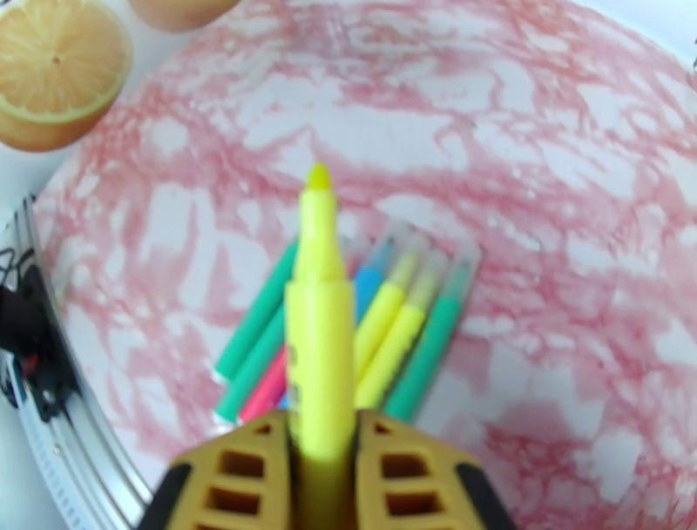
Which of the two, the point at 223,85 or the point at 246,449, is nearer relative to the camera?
the point at 246,449

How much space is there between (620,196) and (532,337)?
12.9 centimetres

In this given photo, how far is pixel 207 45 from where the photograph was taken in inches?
17.48

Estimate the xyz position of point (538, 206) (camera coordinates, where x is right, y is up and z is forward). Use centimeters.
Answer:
(13.6, 3.0, 20.6)

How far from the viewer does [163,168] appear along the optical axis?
1.067 ft

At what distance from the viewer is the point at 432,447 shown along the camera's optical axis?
0.07 metres

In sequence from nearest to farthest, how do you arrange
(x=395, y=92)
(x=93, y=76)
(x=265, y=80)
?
(x=395, y=92), (x=265, y=80), (x=93, y=76)

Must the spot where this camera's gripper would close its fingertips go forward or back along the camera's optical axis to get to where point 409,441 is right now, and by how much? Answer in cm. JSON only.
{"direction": "back", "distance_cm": 2.0}

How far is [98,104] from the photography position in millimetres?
485

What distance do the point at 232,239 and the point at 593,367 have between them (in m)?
0.25

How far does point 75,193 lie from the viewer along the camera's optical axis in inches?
14.47

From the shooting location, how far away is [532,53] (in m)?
0.27

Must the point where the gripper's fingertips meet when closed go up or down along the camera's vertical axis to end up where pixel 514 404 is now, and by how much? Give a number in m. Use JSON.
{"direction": "down", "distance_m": 0.031}

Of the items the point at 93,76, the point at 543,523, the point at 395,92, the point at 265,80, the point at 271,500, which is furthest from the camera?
the point at 93,76

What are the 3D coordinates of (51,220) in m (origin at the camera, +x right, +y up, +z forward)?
(-0.359, 0.040, 0.364)

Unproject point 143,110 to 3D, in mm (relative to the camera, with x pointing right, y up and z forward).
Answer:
(-243, 185, 403)

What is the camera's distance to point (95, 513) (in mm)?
179

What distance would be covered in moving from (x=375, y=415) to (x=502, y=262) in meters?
0.15

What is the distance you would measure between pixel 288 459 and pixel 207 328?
0.574 feet

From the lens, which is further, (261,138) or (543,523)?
(261,138)

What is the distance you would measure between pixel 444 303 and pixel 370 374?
0.05 m

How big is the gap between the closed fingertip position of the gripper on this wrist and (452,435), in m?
0.11

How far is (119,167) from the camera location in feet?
1.16

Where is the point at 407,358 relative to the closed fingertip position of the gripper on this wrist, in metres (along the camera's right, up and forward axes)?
(0.039, -0.007, 0.094)

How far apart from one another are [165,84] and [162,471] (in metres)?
0.45

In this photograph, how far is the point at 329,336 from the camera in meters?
0.08

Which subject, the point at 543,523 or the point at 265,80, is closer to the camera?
the point at 543,523
